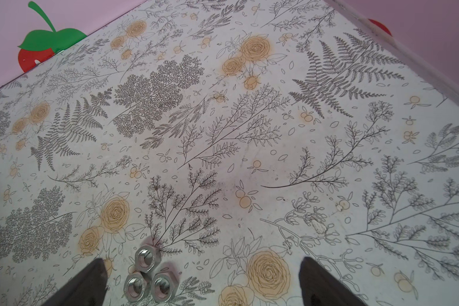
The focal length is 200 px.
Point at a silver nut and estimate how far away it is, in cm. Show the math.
Location: (164, 283)
Opposite edges: (150, 290), (178, 283)
Span in pixels = √((178 − 150)² + (290 − 283)²) = 29 px
Physical span ≈ 2.8 cm
Depth = focal length × physical span ÷ span in pixels = 200 × 2.8 ÷ 29 = 19.3 cm
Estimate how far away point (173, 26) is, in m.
0.341
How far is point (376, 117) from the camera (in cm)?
21.6
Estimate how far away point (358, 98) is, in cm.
22.8
